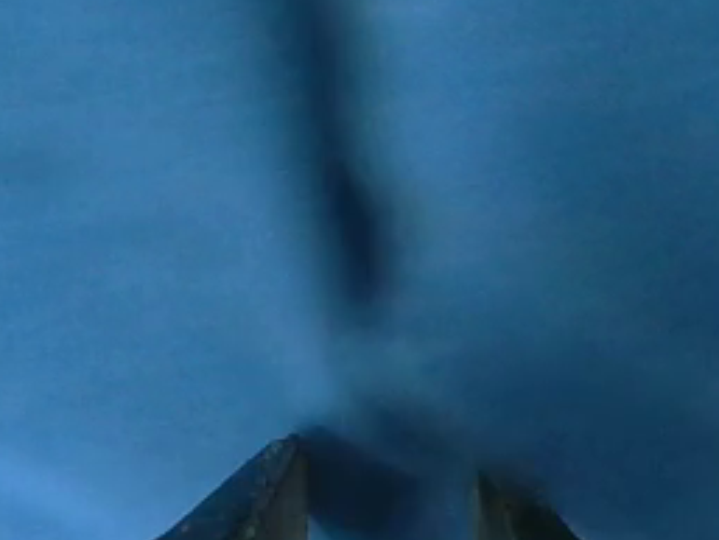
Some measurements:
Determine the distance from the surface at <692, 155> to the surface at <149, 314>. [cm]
8.4 cm.
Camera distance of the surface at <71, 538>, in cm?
21.6 cm.
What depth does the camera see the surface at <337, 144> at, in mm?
125 mm.
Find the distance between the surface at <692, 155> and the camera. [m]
0.106 m.
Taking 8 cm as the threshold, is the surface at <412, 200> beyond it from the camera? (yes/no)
Yes.
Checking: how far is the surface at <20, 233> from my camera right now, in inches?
6.3 in.
